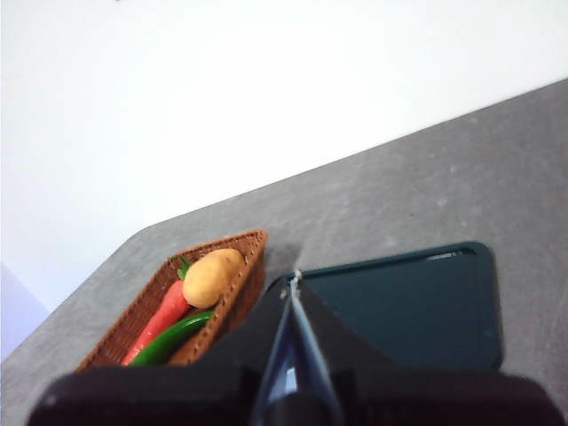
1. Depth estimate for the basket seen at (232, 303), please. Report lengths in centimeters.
44.4 centimeters
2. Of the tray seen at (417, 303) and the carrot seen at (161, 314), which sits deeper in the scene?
the carrot
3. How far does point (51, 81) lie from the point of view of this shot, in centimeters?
88.4 centimeters
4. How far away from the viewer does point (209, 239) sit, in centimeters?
79.3 centimeters
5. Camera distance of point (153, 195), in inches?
39.2 inches
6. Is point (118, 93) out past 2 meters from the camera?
no
